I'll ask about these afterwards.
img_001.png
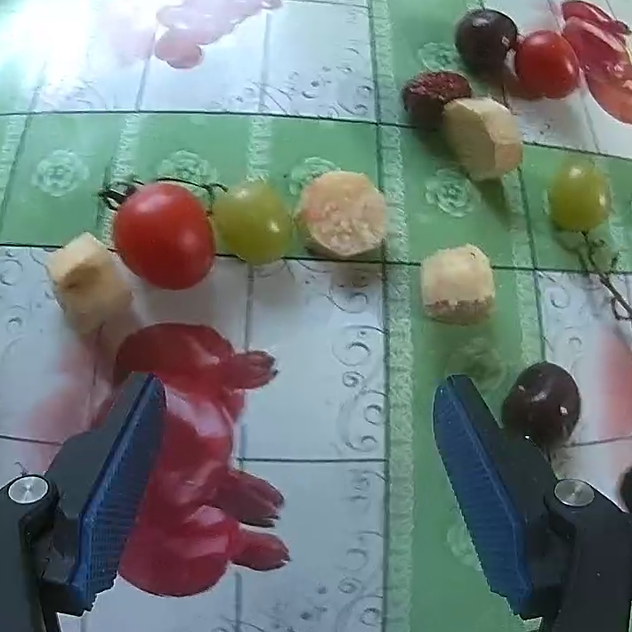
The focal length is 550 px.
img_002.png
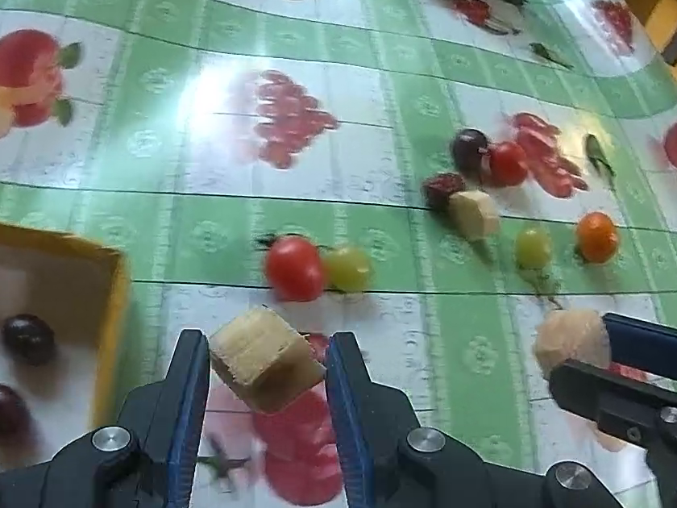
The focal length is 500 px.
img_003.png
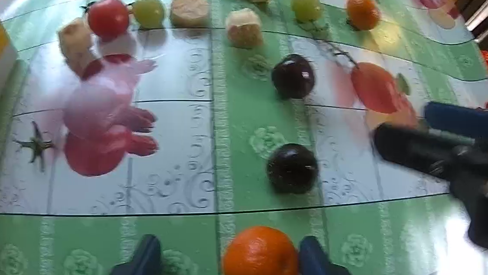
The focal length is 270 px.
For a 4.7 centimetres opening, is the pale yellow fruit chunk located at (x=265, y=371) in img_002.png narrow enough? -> Yes
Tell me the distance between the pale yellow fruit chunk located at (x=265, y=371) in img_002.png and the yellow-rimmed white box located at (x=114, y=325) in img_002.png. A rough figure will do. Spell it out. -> Eleven centimetres
